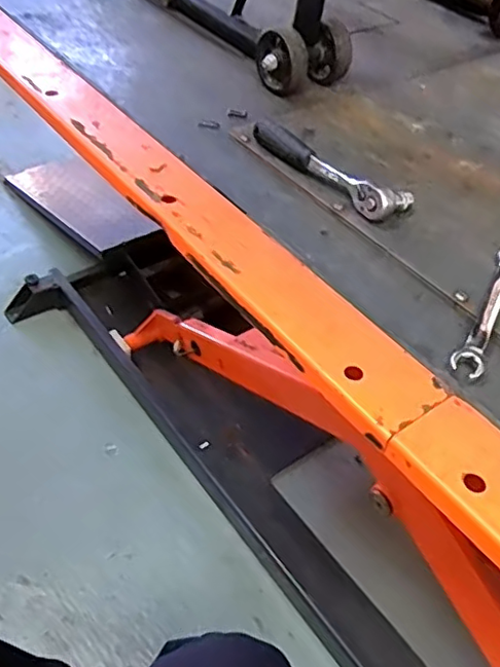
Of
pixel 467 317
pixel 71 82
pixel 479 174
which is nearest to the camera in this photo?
pixel 467 317

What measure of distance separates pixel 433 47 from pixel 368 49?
0.100 meters

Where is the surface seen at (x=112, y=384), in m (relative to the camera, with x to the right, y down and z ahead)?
(-0.311, 0.116, 1.416)

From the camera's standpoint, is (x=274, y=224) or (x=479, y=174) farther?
(x=479, y=174)

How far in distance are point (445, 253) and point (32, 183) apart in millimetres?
1574

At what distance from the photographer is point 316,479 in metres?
1.206

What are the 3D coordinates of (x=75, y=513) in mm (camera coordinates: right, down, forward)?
(-344, 356, 1238)

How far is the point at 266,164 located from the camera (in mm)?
652

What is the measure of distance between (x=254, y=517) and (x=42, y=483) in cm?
43.9

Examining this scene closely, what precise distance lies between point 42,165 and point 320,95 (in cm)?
136.9

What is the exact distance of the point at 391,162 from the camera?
26.27 inches

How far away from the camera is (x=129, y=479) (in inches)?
50.30

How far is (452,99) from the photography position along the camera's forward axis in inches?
31.45

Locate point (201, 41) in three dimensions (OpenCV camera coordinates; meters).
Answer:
(-0.069, -0.413, 0.881)

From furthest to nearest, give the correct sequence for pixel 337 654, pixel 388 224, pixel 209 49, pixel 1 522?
1. pixel 1 522
2. pixel 337 654
3. pixel 209 49
4. pixel 388 224

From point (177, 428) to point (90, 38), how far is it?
78.6 cm

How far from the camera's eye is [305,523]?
119.0 cm

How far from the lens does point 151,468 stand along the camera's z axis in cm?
129.5

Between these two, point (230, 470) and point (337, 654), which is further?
point (230, 470)

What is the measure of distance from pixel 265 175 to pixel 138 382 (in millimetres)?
860

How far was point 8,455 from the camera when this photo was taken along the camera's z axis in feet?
4.280

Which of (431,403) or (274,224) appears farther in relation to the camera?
(274,224)

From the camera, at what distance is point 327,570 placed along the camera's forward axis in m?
1.169
